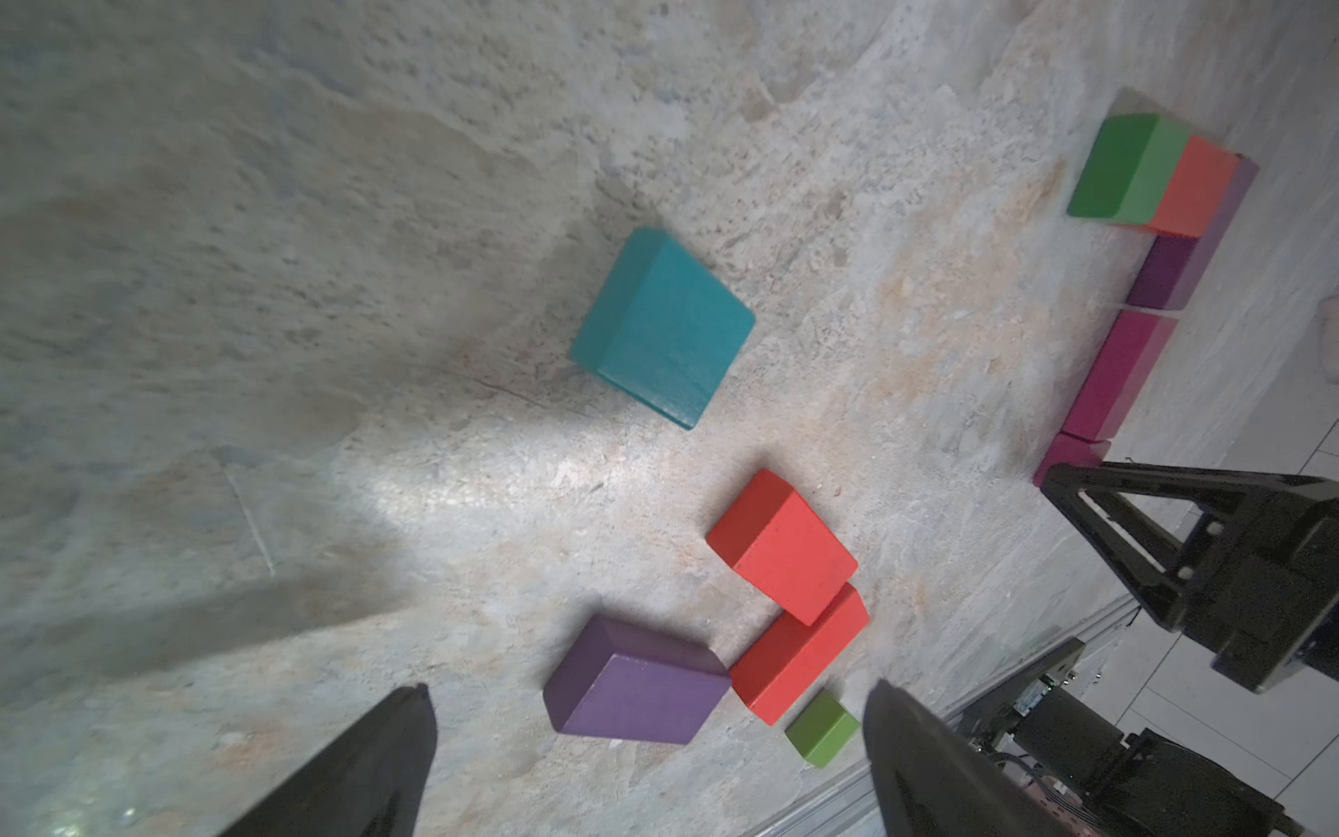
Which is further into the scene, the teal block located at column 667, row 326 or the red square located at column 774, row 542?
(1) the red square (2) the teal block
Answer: 1
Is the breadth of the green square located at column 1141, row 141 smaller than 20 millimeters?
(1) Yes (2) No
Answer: 2
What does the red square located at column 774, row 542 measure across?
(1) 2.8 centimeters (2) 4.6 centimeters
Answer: 1
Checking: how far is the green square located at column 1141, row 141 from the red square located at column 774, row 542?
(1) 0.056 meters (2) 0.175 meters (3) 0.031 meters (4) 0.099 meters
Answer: 2
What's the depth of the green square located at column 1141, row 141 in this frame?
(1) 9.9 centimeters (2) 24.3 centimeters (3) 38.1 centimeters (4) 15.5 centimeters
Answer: 4
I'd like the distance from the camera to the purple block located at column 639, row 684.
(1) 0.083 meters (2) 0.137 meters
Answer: 2
